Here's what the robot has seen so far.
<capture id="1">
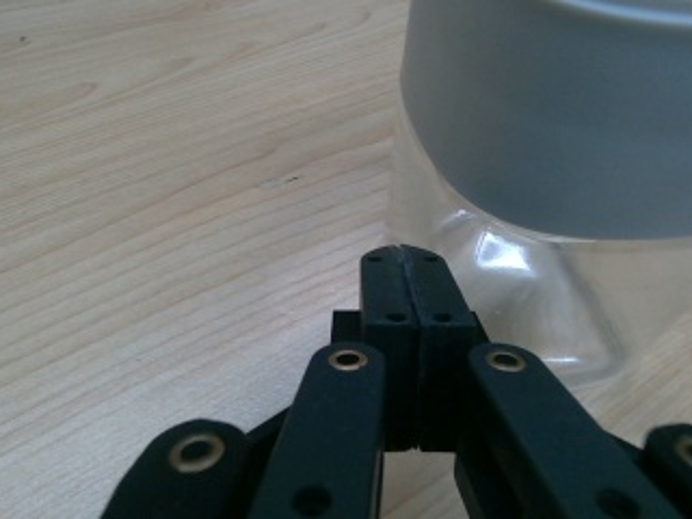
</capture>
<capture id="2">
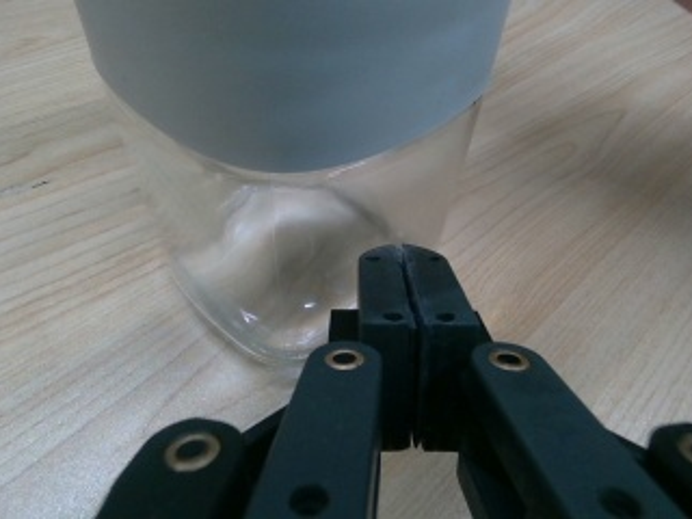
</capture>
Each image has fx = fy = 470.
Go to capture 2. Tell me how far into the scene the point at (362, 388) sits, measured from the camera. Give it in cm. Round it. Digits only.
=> 7
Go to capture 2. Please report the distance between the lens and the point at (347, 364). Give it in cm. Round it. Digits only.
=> 8
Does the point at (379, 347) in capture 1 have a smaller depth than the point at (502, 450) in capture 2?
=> no
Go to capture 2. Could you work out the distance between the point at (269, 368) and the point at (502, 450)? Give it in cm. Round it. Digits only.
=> 14
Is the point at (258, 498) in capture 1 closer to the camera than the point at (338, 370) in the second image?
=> yes
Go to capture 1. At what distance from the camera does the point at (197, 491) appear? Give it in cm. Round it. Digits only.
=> 5
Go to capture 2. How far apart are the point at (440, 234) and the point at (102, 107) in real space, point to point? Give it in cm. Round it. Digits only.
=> 24
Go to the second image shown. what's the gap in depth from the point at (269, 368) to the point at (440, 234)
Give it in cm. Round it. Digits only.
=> 4
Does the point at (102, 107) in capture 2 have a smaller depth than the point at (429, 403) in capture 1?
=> no
